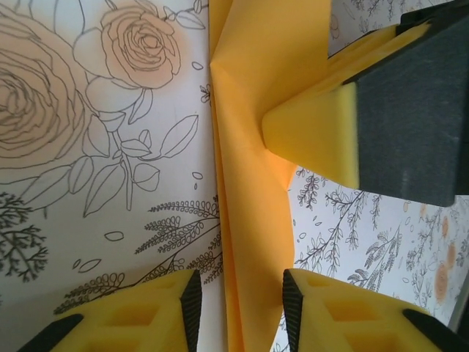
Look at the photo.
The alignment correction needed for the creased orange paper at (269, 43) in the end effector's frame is 1.0 centimeters to the right and 7.0 centimeters up.
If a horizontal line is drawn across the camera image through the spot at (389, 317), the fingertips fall above it.
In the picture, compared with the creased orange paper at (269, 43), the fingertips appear lower.
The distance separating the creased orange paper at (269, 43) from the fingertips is 8.5 centimeters.
